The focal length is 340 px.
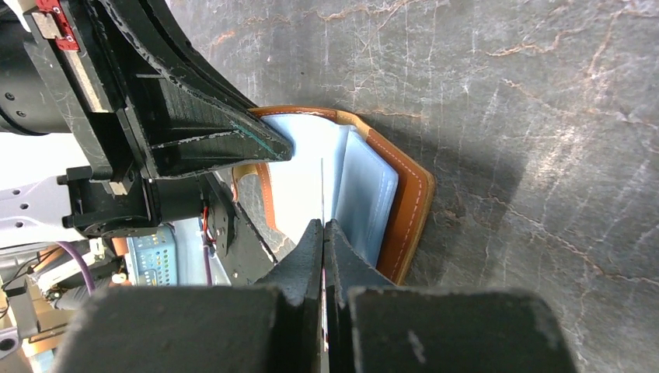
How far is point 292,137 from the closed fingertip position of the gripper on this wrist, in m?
0.08

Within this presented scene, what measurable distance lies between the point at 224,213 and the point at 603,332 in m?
0.35

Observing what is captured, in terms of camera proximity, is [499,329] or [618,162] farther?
[618,162]

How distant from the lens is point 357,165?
0.16m

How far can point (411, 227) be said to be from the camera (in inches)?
4.74

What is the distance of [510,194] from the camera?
0.391 feet

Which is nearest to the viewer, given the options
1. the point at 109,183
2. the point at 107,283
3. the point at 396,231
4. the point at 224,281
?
the point at 396,231

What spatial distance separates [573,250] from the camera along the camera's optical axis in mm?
105

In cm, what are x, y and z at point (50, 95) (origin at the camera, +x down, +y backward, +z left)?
(-4.0, -14.3, 11.9)

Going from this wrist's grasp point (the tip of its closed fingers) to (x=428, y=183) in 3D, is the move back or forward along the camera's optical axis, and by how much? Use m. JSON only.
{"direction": "back", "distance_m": 0.031}

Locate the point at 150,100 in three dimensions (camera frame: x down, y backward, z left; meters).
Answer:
(-0.046, -0.175, 0.093)

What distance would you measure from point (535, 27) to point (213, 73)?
0.512 feet

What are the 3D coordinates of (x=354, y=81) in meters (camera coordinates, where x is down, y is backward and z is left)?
(-0.057, -0.181, -0.015)

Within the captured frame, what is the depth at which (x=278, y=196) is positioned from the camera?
0.791ft

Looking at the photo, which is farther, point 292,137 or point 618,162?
point 292,137

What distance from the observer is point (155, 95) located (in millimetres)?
174

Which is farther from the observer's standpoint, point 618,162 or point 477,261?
point 477,261

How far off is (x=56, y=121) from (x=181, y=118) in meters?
0.06

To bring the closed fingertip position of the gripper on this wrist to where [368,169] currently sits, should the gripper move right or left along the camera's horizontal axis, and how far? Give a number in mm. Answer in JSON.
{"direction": "right", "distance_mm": 19}

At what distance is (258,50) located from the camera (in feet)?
0.90

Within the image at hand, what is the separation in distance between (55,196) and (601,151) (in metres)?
0.43

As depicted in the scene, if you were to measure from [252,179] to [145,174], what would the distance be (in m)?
0.14

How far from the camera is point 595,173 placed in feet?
0.32

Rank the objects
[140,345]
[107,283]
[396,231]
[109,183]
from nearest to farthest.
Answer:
[140,345], [396,231], [109,183], [107,283]

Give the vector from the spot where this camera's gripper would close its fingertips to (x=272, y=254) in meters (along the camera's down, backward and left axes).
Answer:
(0.046, -0.164, 0.050)

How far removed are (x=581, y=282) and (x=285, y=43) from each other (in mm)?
216

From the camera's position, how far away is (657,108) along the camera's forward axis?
8.5 cm
